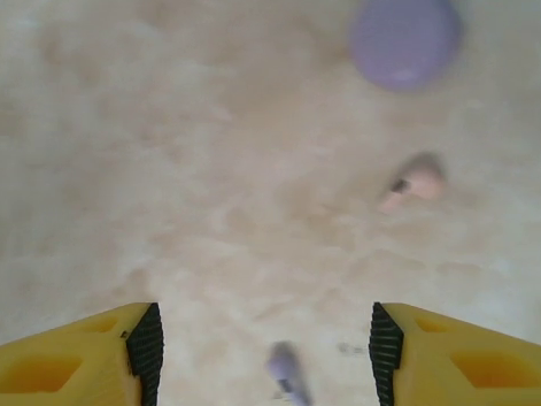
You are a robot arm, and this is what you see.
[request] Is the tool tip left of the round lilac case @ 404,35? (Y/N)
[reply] Y
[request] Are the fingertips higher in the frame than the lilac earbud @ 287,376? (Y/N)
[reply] Y.
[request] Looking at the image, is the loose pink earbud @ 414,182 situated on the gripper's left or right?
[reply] Hmm, right.
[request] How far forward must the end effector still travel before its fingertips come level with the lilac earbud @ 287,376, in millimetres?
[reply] I'd say 99 mm.
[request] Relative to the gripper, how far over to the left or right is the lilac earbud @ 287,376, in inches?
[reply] 0.5 in right, more or less.
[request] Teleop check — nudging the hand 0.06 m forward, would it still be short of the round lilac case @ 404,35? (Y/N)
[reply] Y
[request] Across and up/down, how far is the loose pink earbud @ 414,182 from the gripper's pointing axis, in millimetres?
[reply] It's 70 mm right and 32 mm down in the gripper's frame.
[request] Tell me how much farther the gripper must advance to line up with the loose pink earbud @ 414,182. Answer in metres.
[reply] About 0.117 m.
